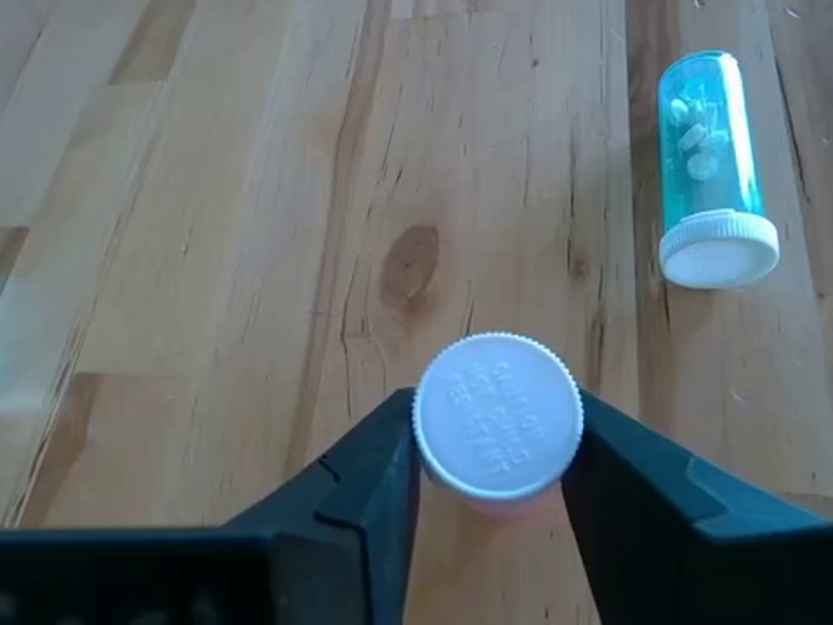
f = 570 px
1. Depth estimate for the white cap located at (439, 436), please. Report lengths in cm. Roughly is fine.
9
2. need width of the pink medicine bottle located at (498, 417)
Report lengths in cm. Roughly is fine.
3
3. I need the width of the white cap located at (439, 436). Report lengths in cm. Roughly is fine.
3
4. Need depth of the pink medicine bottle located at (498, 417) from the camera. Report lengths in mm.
86
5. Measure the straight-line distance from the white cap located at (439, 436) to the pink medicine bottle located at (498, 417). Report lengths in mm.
9
